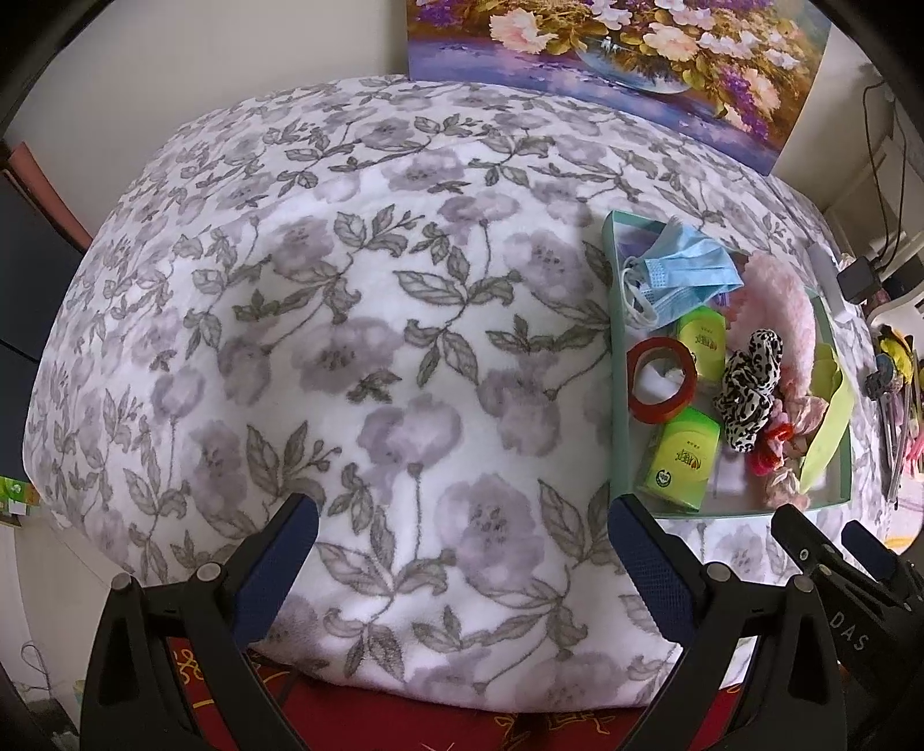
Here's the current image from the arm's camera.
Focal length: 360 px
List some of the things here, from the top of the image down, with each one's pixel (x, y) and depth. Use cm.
- blue face mask: [685, 267], 20.0 cm
- green tissue pack: [702, 330], 21.7 cm
- red tape roll: [648, 349], 21.6 cm
- leopard print scrunchie: [744, 402], 18.2 cm
- green tissue pack: [679, 471], 19.1 cm

